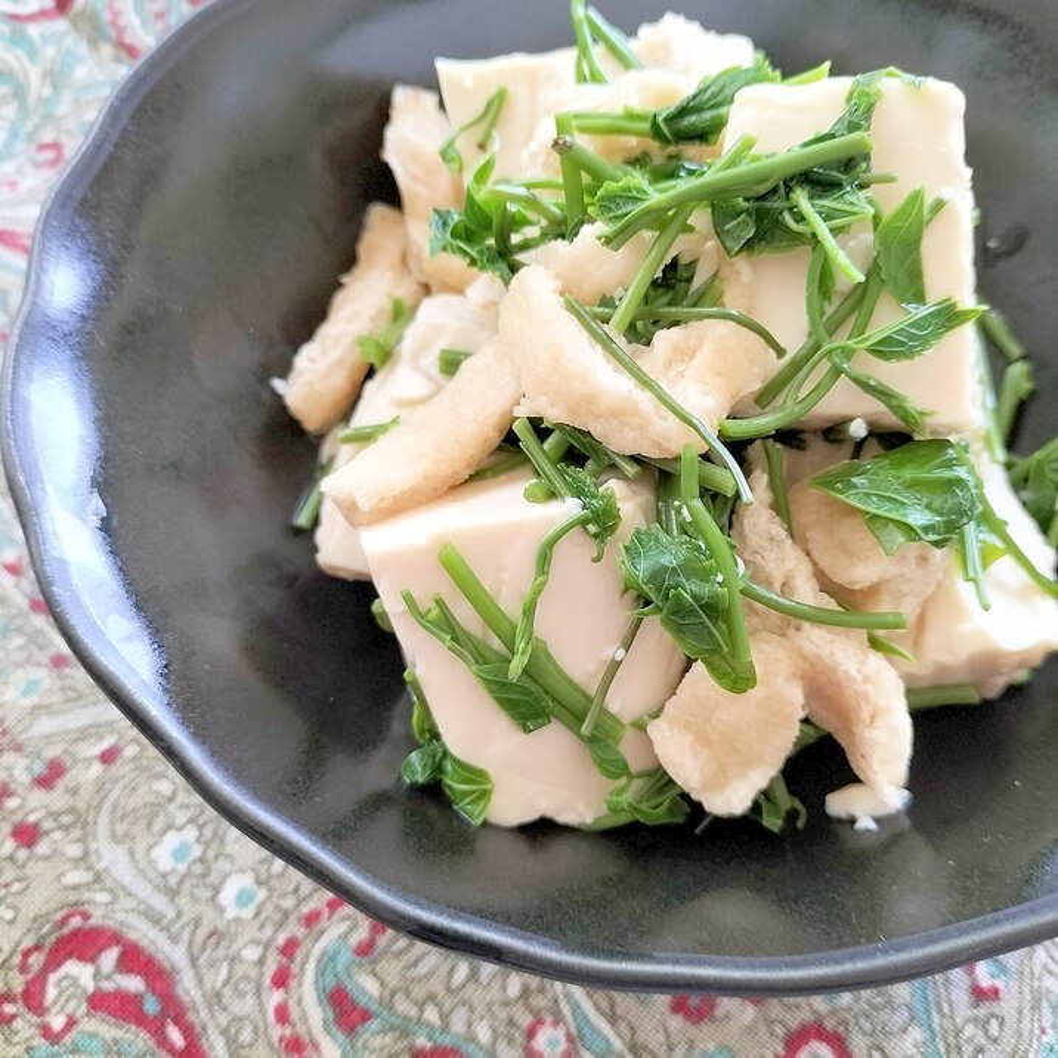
what depth is the soft tofu block at column 559, row 619 at
Answer in centimetres.
22.7
In the real world, how long is the leafy garnish at column 909, row 492 (centimetres)?
2.3
What's your best estimate of how long the thin green stem at column 739, row 181 is (centimetres)?
3.8
What is the Euclidean distance between the soft tofu block at column 559, row 619 and the thin green stem at column 739, row 181 (centimetres)?
6.5
longest dimension the white tofu cube at column 944, row 246
Answer in centimetres.
5.0
Please report the distance between the lens and the white tofu cube at column 944, row 246. Answer in centimetres.
22.2
